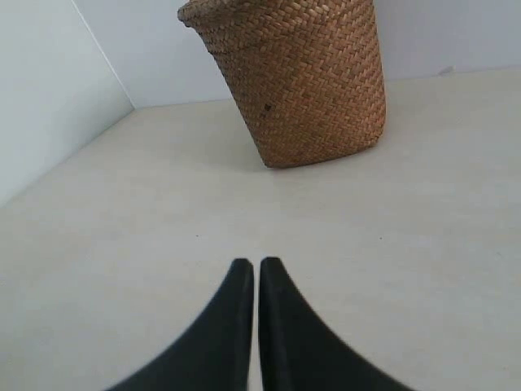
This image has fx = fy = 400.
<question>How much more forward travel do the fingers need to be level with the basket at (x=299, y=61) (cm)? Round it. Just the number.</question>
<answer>37</answer>
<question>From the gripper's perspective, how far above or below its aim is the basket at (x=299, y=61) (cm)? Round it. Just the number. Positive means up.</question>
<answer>4</answer>
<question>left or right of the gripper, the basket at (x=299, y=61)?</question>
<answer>right</answer>
